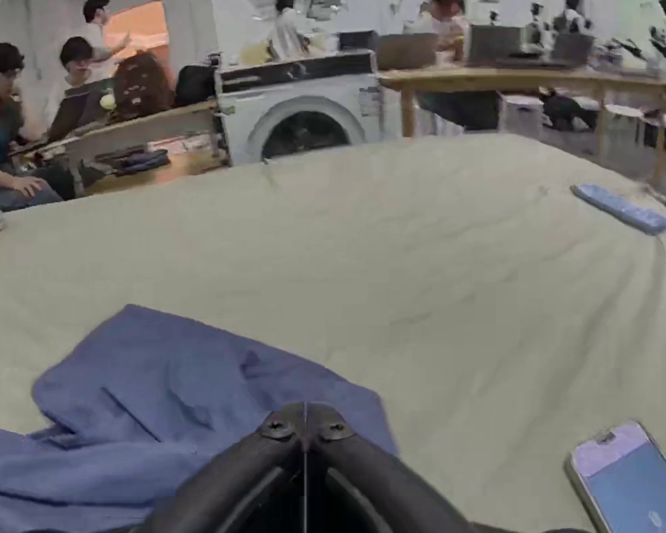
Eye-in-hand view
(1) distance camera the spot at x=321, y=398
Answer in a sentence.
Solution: Judging by eye, the spot at x=321, y=398 is 273 mm from the camera.
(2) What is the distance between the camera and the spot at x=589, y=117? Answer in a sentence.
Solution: The camera's distance to the spot at x=589, y=117 comes out to 3251 mm.
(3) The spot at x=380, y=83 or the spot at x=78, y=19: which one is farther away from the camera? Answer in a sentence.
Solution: Ranking the spot at x=380, y=83 and the spot at x=78, y=19 by depth, the farther comes out as the spot at x=78, y=19.
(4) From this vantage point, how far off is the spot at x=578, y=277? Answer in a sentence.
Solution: In this image, the depth of the spot at x=578, y=277 is roughly 382 mm.
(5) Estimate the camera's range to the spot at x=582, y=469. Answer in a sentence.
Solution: The depth of the spot at x=582, y=469 is 195 mm.
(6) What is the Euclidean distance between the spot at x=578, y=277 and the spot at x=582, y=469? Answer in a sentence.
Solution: Measured point to point, the spot at x=578, y=277 and the spot at x=582, y=469 are 250 mm apart.
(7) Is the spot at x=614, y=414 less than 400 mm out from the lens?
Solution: Yes
